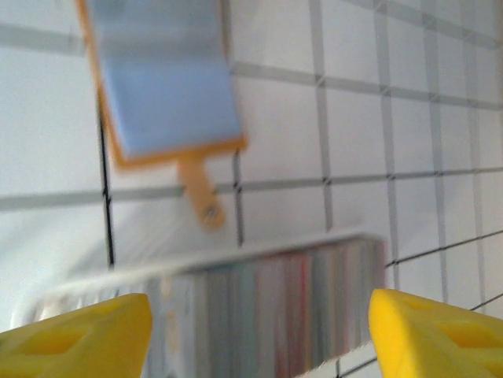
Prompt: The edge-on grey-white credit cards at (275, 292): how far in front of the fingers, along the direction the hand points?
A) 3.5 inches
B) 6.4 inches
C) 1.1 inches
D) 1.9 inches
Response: A

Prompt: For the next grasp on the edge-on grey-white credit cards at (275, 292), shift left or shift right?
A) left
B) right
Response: B

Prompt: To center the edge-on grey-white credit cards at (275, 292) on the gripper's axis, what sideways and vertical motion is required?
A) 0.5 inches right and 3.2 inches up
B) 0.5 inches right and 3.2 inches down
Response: B

